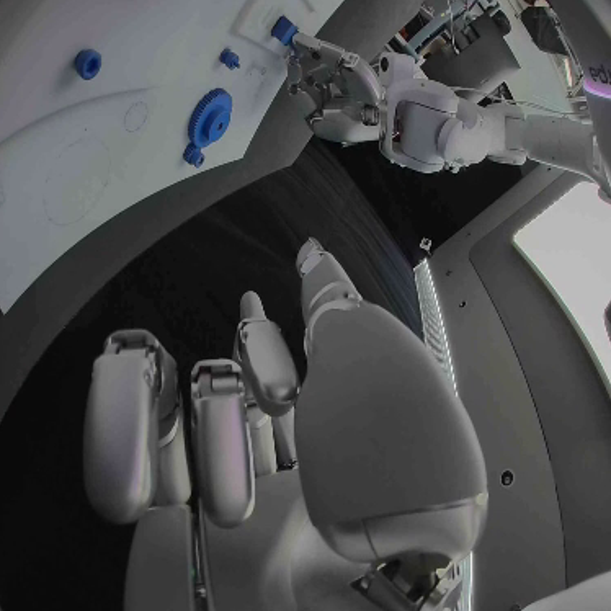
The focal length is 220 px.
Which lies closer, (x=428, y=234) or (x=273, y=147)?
(x=273, y=147)

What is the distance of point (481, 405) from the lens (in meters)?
1.25

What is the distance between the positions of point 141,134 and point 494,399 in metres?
1.95

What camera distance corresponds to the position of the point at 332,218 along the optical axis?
1645mm

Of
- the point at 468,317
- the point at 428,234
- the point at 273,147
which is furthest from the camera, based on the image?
the point at 428,234

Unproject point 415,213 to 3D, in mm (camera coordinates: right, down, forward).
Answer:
(1506, -1055, 2759)

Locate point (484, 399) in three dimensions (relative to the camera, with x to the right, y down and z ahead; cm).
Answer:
(134.0, 52.2, 125.2)

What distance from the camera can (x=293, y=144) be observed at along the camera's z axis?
62.5cm

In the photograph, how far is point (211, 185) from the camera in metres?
0.37

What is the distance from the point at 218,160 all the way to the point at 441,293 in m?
2.62

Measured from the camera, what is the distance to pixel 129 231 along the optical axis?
22.2cm

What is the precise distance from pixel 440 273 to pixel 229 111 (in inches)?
114.86

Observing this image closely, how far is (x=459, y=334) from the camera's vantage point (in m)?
1.77

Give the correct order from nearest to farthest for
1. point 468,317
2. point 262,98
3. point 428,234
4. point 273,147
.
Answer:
1. point 262,98
2. point 273,147
3. point 468,317
4. point 428,234

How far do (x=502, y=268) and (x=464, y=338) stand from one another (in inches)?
30.51

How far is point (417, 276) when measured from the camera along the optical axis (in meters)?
2.89

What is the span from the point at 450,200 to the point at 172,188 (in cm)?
328.5

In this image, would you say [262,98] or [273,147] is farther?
[273,147]

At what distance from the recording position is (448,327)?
1.94 m

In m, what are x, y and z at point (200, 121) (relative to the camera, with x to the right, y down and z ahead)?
(-0.111, -0.160, 0.194)

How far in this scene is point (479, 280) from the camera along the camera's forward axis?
6.248 feet

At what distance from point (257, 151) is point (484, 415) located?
181.2 cm
